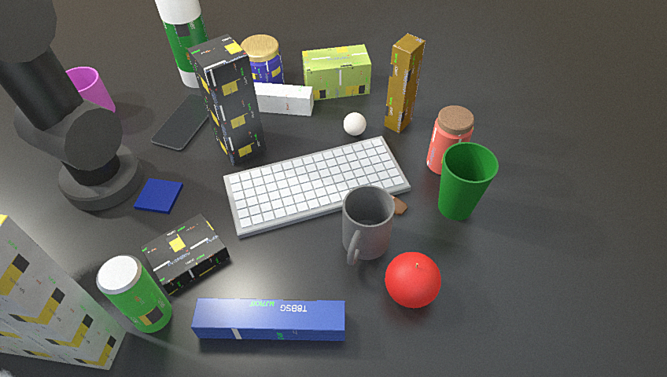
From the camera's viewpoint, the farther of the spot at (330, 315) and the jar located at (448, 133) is the jar located at (448, 133).
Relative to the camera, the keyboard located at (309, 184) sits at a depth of 30.3 inches.
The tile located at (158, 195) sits 30.3 inches from the camera.
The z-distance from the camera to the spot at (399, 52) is 28.9 inches.
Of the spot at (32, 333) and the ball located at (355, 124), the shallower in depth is the spot at (32, 333).
